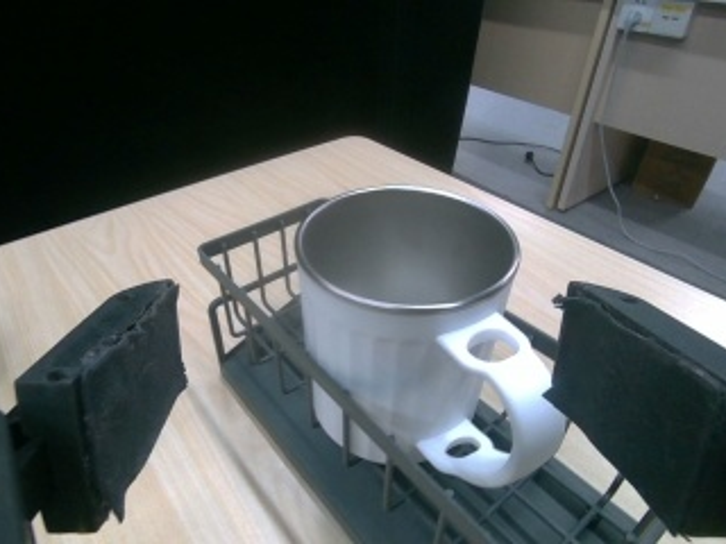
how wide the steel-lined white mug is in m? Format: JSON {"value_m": 0.073}
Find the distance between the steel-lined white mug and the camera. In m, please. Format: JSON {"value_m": 0.239}
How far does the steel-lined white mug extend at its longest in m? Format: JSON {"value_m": 0.126}
